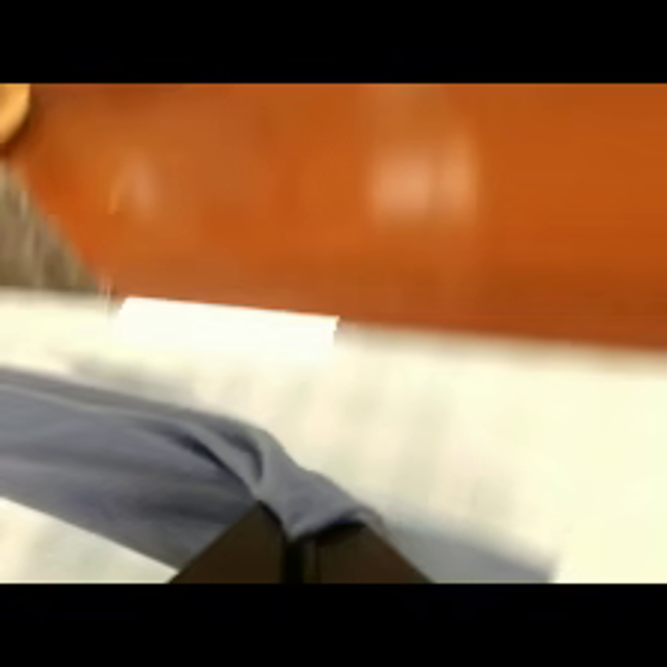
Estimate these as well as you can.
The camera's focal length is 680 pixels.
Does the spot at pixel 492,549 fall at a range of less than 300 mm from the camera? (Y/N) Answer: N
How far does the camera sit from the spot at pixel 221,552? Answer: 143 mm from the camera.
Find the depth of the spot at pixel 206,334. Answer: About 851 mm from the camera.
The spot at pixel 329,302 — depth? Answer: About 813 mm.
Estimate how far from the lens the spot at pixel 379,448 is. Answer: I'd say 689 mm.
